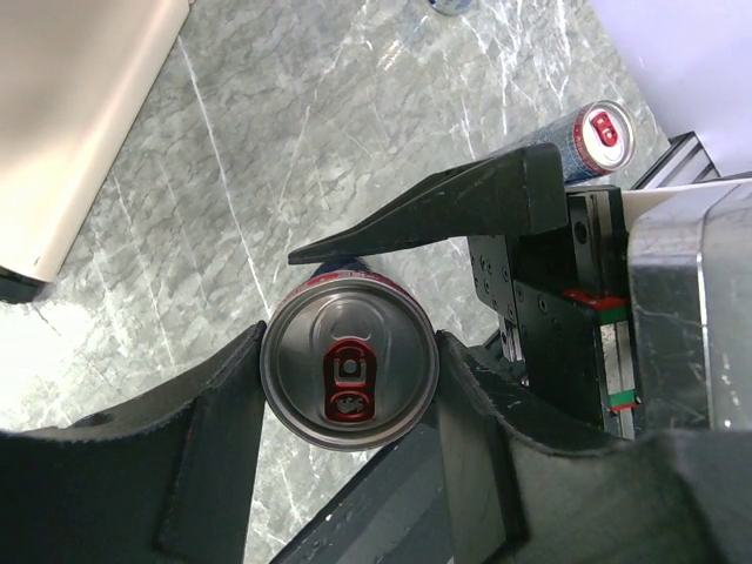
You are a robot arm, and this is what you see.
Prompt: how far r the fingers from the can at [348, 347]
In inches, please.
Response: 0.8 inches

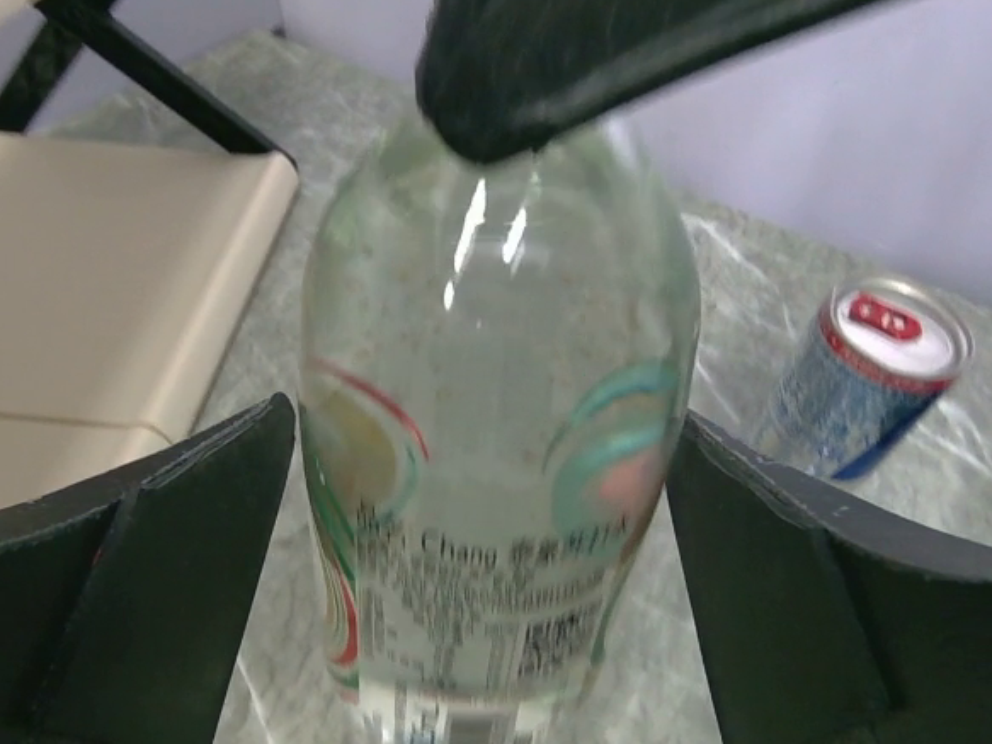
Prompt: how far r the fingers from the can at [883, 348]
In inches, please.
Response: 6.5 inches

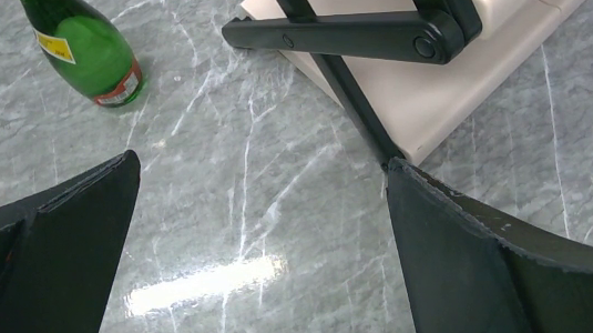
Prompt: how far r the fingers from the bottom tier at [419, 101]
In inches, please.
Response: 11.5 inches

